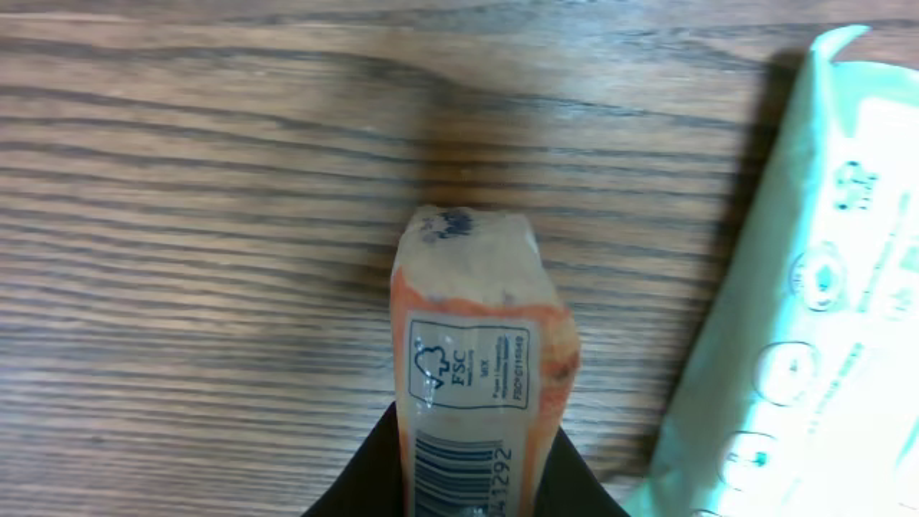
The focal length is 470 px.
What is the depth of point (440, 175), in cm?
10.5
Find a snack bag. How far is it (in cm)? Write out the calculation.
Location: (486, 345)
Edges: (395, 361), (579, 361)
Apparent span = 579 − 395 = 184 px
Physical span ≈ 2.6 cm
Distance from the camera = focal length × physical span ÷ apparent span = 470 × 2.6 ÷ 184 = 6.6 cm
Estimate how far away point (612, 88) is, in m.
0.098
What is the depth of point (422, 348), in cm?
6.3
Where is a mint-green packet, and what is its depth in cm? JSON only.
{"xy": [790, 431], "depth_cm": 8.9}
